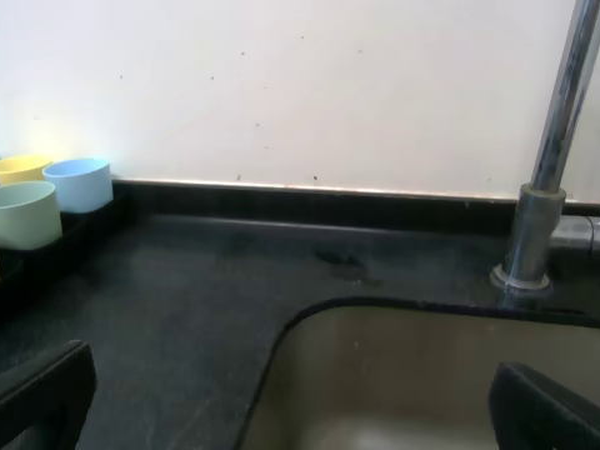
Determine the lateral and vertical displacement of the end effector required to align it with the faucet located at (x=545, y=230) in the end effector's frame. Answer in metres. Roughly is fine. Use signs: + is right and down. (0.22, 0.10)
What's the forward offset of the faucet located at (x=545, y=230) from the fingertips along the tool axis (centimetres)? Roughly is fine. 26
